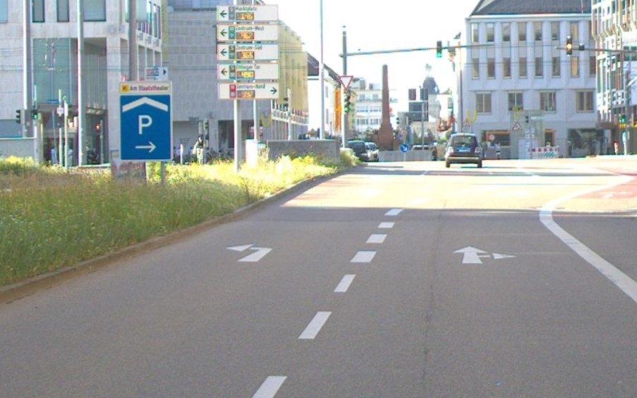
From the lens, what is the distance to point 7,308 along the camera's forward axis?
2125cm

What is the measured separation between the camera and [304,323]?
799 inches

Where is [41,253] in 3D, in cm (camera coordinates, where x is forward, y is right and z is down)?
(2435, -273, 53)

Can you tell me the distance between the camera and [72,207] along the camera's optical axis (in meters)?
29.2

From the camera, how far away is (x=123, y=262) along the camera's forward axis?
28566mm

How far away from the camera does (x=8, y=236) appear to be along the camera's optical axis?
23.6m

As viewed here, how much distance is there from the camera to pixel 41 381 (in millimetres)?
15281

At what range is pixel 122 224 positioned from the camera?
99.1 ft

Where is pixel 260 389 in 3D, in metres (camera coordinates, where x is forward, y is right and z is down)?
(15.04, -0.35, 1.16)

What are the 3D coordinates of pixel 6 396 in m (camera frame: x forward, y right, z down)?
(14.50, -1.83, 1.16)

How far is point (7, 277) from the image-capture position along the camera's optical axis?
2223cm

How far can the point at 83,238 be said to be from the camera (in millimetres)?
26739
